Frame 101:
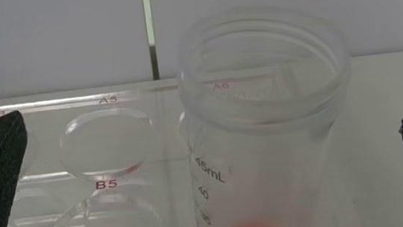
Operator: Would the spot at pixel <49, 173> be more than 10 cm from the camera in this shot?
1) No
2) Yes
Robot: 2) Yes
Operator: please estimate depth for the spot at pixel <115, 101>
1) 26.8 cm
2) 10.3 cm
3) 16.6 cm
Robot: 1) 26.8 cm
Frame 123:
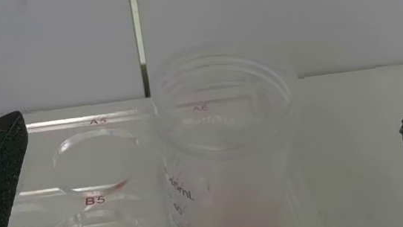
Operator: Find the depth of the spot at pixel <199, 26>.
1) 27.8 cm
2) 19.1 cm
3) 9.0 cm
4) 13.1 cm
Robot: 1) 27.8 cm
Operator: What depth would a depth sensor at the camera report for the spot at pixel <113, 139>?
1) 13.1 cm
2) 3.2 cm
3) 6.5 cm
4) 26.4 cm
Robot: 4) 26.4 cm
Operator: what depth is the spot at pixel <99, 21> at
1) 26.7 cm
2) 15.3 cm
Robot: 1) 26.7 cm
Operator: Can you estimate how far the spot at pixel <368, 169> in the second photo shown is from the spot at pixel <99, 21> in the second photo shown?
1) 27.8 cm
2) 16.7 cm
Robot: 2) 16.7 cm
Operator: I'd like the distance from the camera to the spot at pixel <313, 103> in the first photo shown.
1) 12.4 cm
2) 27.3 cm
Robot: 2) 27.3 cm
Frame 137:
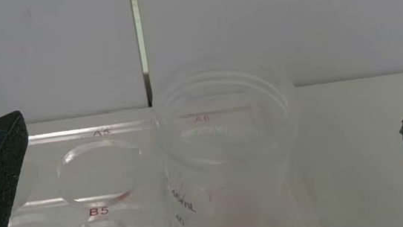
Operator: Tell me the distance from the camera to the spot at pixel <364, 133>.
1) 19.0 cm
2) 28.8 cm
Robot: 2) 28.8 cm
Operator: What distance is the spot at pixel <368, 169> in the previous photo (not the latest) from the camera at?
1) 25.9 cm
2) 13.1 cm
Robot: 1) 25.9 cm
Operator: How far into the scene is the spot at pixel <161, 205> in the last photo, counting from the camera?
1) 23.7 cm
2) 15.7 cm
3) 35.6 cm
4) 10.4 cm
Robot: 1) 23.7 cm
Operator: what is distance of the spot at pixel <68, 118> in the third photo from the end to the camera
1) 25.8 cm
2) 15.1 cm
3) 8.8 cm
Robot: 1) 25.8 cm
